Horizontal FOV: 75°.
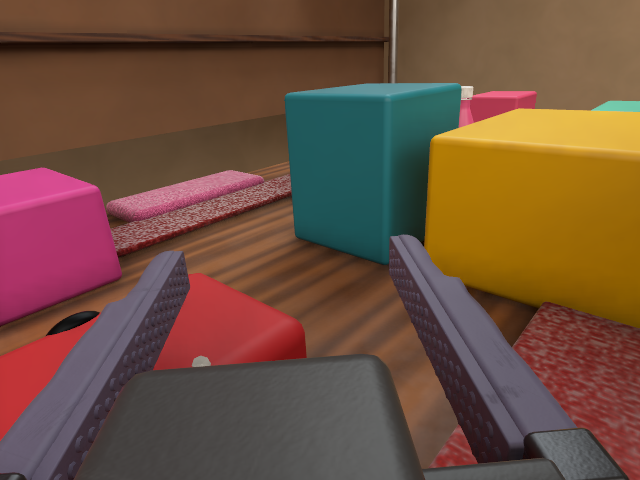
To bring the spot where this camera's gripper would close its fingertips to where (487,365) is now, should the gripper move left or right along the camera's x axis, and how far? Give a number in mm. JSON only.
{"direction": "right", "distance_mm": 50}

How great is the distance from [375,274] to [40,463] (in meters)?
0.432

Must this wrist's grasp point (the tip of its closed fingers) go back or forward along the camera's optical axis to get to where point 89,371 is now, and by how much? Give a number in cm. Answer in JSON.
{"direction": "back", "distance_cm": 7.0}

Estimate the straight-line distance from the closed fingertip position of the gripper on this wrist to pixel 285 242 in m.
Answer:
0.426

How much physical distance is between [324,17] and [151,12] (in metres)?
0.969

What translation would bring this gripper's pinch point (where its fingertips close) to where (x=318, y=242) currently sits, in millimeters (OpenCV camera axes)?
(10, -5, 401)

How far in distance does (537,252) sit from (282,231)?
1.172 feet

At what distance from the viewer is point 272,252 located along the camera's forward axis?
0.563m

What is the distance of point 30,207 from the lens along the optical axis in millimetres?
418

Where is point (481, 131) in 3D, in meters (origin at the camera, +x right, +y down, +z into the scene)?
(0.167, -0.112, 0.429)

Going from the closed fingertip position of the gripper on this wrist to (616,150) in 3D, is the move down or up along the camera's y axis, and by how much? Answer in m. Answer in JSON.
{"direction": "up", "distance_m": 0.079}

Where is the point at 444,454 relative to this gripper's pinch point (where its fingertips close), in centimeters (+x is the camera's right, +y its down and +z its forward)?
(8.7, 12.0, 8.2)

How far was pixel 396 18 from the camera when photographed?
242.9 cm

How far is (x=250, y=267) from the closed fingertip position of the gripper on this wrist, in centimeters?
36.5

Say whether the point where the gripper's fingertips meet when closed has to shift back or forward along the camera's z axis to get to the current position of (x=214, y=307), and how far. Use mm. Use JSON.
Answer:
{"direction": "forward", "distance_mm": 28}

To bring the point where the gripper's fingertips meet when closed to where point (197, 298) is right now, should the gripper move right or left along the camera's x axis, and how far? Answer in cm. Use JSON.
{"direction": "left", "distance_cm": 4.8}

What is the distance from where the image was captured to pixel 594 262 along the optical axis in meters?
0.358

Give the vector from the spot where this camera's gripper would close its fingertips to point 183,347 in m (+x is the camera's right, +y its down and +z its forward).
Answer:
(-0.043, 0.035, 0.001)

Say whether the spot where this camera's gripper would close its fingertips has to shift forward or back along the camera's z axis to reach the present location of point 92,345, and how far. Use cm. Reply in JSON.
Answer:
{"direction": "back", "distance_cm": 6.1}

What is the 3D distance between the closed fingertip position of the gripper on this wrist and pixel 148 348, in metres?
0.065
